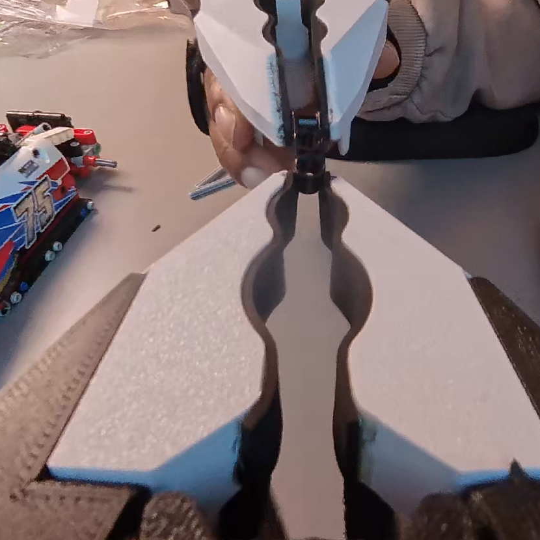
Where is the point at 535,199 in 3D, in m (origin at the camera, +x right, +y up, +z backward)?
(0.166, 0.046, -0.311)

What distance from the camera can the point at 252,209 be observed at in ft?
0.378

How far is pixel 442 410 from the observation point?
72 mm

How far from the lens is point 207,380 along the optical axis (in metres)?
0.078

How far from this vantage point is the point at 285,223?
0.411 ft

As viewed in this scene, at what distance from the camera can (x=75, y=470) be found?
6.9 centimetres

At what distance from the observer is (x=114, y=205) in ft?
1.110

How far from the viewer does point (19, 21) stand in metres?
0.573

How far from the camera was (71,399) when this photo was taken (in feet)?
0.252

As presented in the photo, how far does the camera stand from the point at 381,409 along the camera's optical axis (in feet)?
0.238
